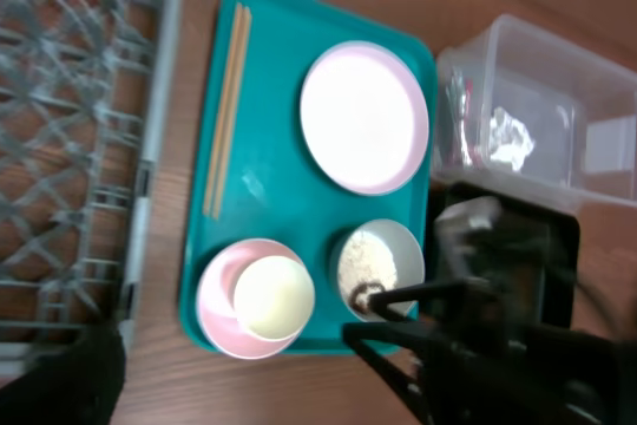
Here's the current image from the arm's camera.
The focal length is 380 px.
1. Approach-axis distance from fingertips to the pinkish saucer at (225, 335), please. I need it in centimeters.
About 21.9 cm
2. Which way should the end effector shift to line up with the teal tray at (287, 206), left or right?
Right
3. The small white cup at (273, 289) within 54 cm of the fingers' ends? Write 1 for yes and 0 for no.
1
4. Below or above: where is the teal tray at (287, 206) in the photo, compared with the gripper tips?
Above
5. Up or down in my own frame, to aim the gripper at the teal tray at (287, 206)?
Down
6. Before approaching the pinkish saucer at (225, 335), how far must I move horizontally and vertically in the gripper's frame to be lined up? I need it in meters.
Left 0.050 m / down 0.207 m
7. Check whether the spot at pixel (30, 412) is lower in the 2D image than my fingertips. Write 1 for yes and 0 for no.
1
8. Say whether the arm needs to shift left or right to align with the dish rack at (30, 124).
Left
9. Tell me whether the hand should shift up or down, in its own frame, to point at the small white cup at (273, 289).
Down
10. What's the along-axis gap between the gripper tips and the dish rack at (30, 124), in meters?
About 0.278 m
